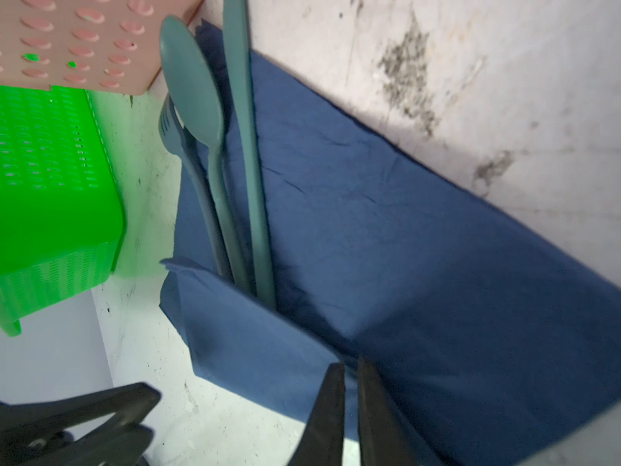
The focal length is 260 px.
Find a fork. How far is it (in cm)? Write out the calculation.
Pixel: (178, 139)
Endpoints: (163, 103), (225, 248)
Size in the image = sqrt((225 - 163)^2 + (248 - 103)^2) = 158 px
Actual size ≈ 8.4 cm
Depth = focal length * actual size / size in the image = 260 * 8.4 / 158 = 13.8 cm
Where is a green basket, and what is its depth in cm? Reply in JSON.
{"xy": [51, 206], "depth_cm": 22.6}
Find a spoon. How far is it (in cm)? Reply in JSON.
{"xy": [191, 84], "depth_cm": 12.2}
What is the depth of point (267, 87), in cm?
10.7
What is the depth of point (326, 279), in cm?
9.9
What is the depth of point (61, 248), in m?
0.237
